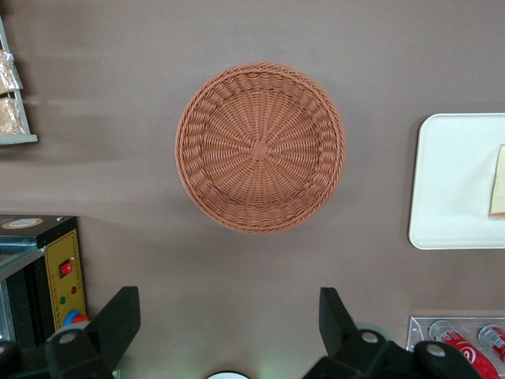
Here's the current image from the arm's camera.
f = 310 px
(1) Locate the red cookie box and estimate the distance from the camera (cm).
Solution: no red cookie box visible
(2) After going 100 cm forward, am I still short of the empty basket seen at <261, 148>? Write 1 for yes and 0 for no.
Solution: 0
